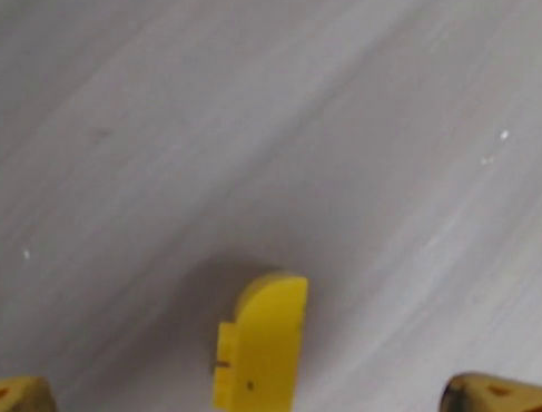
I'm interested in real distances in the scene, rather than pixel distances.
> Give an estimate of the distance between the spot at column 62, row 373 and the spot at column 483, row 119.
about 193 millimeters
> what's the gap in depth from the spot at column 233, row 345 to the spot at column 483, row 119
about 40 millimeters
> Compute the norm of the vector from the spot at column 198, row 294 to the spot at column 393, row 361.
about 77 millimeters
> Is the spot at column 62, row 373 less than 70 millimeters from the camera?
nope
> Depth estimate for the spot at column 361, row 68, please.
about 170 millimeters
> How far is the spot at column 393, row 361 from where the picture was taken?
about 165 millimeters
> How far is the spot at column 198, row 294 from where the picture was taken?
about 159 millimeters
